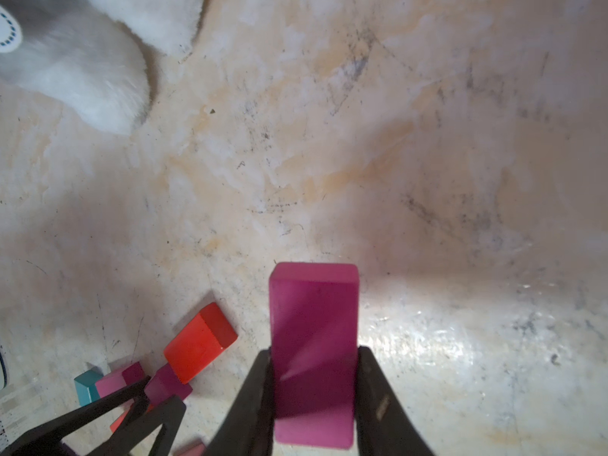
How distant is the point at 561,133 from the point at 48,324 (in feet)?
1.642

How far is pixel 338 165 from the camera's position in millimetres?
129

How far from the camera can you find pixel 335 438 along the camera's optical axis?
0.093 metres

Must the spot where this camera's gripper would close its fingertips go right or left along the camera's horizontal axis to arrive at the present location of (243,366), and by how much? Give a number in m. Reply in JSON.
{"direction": "left", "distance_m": 0.046}

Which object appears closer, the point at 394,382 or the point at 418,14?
the point at 418,14

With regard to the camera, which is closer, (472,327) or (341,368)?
(341,368)

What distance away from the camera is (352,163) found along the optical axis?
0.125m

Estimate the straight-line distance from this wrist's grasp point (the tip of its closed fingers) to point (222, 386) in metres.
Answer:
0.139

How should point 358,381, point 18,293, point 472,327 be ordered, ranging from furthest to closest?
point 18,293, point 472,327, point 358,381

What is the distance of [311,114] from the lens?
13.1 cm

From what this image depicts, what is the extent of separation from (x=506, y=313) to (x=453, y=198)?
1.99 inches

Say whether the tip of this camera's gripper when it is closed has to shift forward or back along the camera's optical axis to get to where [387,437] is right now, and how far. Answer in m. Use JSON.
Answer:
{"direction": "back", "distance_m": 0.037}

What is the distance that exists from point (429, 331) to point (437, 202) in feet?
0.187

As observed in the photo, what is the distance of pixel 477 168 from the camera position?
103mm

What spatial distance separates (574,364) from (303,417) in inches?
4.28

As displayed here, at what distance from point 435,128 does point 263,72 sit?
3.65 inches

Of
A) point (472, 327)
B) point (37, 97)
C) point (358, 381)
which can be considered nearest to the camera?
point (358, 381)

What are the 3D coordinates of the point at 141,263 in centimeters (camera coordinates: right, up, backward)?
(-13.7, -2.8, -21.9)

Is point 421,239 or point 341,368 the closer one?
point 341,368

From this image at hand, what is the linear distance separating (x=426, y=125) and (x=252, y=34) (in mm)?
103

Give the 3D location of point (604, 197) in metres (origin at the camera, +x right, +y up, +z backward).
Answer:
(0.107, 0.010, -0.088)

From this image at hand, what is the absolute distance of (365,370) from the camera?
81mm

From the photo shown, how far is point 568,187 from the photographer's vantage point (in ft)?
0.300

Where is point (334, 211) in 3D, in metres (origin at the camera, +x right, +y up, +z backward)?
(0.016, 0.008, -0.133)

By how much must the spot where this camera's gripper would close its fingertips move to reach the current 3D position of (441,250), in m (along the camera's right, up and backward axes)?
(0.059, 0.040, -0.017)

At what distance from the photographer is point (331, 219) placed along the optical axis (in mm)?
135

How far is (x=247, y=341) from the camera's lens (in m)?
0.179
